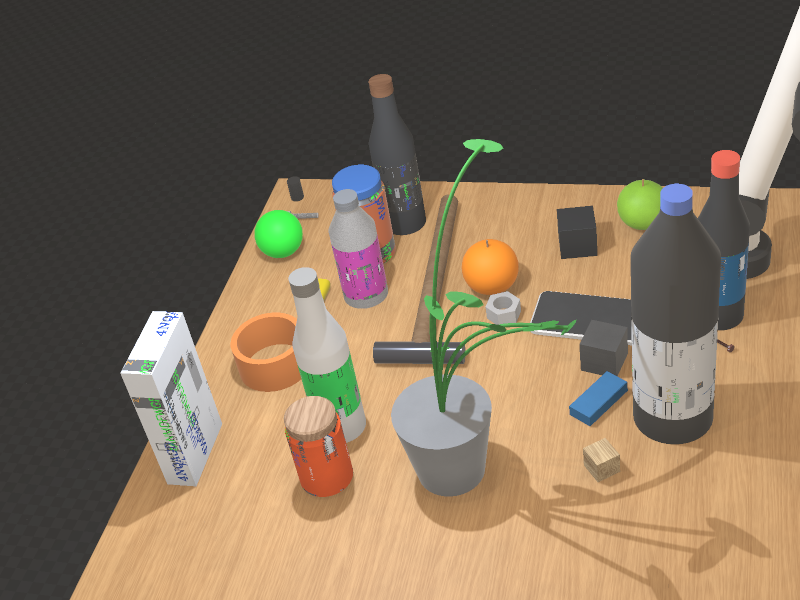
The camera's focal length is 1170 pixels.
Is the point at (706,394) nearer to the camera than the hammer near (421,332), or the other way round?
The point at (706,394)
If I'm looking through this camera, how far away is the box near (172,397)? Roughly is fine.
About 1.3m
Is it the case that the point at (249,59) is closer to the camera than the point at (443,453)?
Nope
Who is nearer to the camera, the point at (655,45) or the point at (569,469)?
The point at (569,469)
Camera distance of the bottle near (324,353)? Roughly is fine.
About 1.3m
